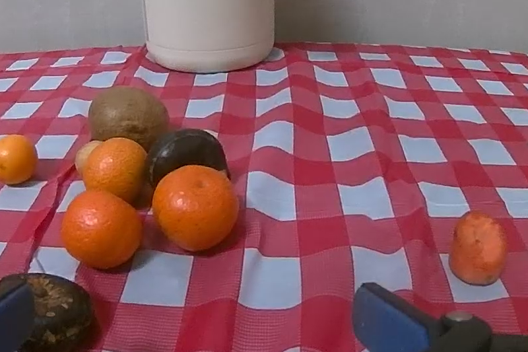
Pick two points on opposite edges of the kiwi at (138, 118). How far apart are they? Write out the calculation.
Real size ≈ 5.3 cm
Opposite edges: (89, 108), (168, 125)
Apparent size = √((168 − 89)² + (125 − 108)²) = 81 px
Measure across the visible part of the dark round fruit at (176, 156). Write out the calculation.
Real size ≈ 4.1 cm
Opposite edges: (148, 161), (223, 150)
Apparent size = √((223 − 148)² + (161 − 150)²) = 76 px
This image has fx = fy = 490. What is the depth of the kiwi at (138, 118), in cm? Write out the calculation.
Depth = focal length × real size ÷ apparent size = 490 × 5.3 ÷ 81 = 32.1 cm
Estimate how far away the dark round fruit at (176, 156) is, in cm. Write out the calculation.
Depth = focal length × real size ÷ apparent size = 490 × 4.1 ÷ 76 = 26.4 cm
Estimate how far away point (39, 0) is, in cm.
55.8
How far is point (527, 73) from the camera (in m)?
0.425
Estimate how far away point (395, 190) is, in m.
0.263
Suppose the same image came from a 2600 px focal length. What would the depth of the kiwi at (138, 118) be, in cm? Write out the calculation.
Depth = focal length × real size ÷ apparent size = 2600 × 5.3 ÷ 81 = 170.1 cm
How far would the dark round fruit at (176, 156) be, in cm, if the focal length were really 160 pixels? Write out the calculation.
Depth = focal length × real size ÷ apparent size = 160 × 4.1 ÷ 76 = 8.6 cm
